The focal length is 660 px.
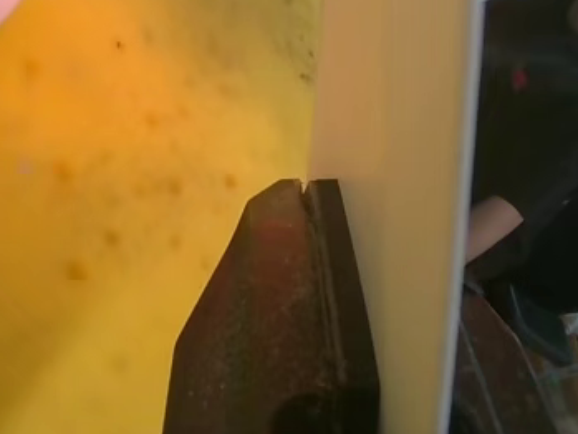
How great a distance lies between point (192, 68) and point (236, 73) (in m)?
0.03

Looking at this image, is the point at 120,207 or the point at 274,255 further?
the point at 120,207

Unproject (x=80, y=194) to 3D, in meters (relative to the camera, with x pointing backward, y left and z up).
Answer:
(-0.175, 0.056, 0.006)

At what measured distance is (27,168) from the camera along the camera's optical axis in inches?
6.48

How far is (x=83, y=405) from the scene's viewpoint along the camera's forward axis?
15.1cm

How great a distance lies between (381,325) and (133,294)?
126 mm

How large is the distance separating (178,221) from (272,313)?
0.14m

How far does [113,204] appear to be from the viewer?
0.602ft

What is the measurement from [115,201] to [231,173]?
0.195 feet

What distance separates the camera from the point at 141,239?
187mm

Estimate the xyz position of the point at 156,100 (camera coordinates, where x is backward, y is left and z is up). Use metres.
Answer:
(-0.217, 0.045, 0.040)

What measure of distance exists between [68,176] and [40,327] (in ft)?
0.14

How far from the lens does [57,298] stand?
0.514 ft

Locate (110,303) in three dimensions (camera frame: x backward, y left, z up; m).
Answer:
(-0.169, 0.046, -0.022)

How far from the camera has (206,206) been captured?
0.711ft

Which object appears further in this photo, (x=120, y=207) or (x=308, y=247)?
(x=120, y=207)

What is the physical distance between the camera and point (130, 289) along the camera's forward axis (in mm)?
177

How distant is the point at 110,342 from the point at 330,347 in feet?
0.37

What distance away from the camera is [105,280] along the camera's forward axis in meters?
0.17

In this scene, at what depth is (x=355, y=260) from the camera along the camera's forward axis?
2.73 inches
